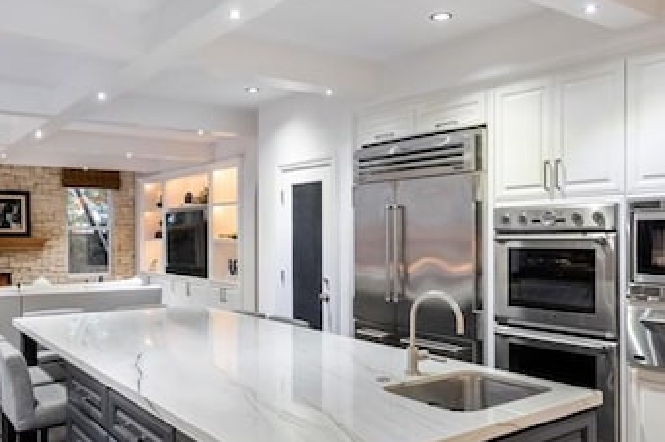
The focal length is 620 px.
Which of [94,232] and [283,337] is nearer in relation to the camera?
[283,337]

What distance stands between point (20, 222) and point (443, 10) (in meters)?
8.21

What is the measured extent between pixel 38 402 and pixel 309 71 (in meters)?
2.69

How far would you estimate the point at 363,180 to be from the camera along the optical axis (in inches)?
185

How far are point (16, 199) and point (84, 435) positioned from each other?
8214 millimetres

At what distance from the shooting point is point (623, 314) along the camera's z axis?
3247mm

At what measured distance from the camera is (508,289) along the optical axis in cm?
374

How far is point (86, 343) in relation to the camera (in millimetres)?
2790

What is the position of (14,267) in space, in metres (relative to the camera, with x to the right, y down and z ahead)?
(-5.05, 0.75, 9.51)

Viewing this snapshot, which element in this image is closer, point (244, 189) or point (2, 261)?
point (244, 189)

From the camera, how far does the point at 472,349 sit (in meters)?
3.88

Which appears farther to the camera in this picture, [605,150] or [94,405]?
[605,150]

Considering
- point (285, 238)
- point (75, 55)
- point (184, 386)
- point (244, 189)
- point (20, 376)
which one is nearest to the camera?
point (184, 386)

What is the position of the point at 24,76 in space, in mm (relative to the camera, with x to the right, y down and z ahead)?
(-2427, -1121, 4861)

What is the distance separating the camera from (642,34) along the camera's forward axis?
3.25 m

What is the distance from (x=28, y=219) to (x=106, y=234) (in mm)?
1343

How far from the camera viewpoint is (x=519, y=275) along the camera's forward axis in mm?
3700

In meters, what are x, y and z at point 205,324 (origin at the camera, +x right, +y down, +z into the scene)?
(-0.74, 0.60, 3.50)

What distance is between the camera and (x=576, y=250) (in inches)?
136

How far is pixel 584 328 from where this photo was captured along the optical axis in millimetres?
3379

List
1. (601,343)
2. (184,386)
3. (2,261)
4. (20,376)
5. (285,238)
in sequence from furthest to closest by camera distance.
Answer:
(2,261)
(285,238)
(601,343)
(20,376)
(184,386)

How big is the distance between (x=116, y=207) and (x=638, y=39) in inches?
358

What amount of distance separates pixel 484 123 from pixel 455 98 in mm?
313
